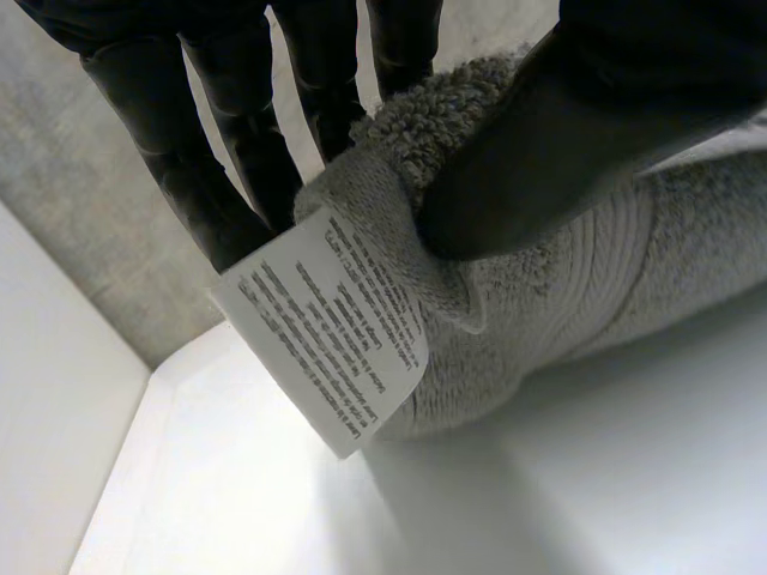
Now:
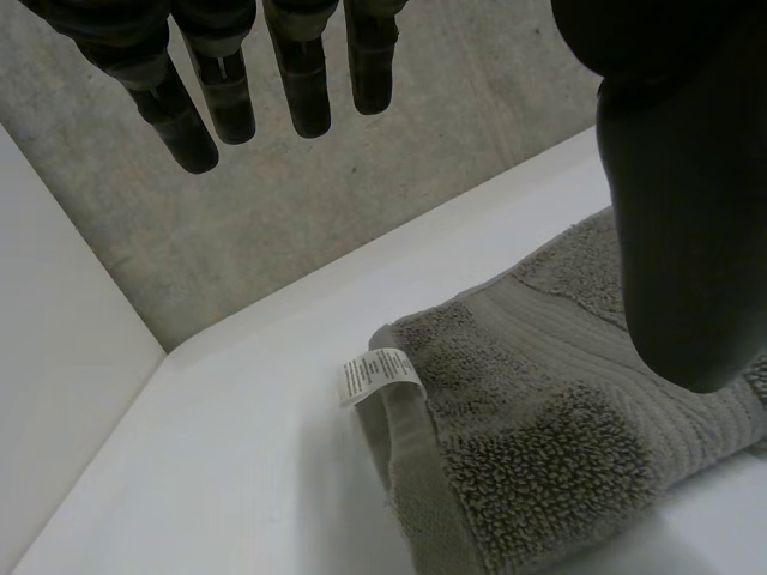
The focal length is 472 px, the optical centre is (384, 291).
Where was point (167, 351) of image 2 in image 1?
[152, 368]
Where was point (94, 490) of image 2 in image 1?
[122, 493]
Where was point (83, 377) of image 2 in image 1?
[88, 401]
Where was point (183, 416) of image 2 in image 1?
[188, 424]
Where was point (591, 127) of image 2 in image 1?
hidden
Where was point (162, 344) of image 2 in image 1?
[146, 362]
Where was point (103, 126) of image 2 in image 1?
[74, 169]
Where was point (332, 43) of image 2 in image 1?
[281, 82]
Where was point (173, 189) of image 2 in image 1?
[144, 222]
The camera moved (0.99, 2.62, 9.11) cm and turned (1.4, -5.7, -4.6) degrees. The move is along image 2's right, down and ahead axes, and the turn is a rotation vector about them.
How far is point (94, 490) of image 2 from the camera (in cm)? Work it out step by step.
Match in image 1: (122, 493)
Lens distortion: small
Without the rotation = (122, 493) rotated by (-1.4, 5.7, 4.6) degrees = (163, 477)
Shift in x = 163 - 94 = 69 px
Pixels from centre = 163 - 384 = -221 px
Depth = (focal length · move right - pixels from centre · move ahead) / shift = (472 · 0.99 - (-221) · 9.11) / 69 = (467.28 - (-2013.31)) / 69 = 2480.59 / 69 = 36.0 cm
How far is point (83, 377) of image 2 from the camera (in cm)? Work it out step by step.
Match in image 1: (88, 401)
Lens distortion: small
Without the rotation = (88, 401) rotated by (-1.4, 5.7, 4.6) degrees = (141, 386)
Shift in x = 141 - 83 = 58 px
Pixels from centre = 141 - 384 = -243 px
Depth = (focal length · move right - pixels from centre · move ahead) / shift = (472 · 0.99 - (-243) · 9.11) / 58 = (467.28 - (-2213.73)) / 58 = 2681.01 / 58 = 46.2 cm
